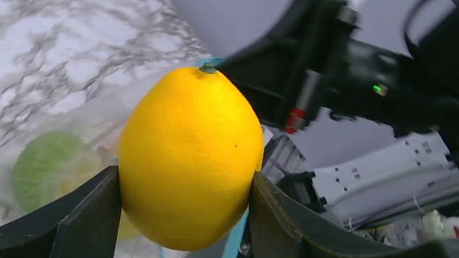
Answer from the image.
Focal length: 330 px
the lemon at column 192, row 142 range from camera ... 118 millimeters
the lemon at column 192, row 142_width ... 68 millimeters
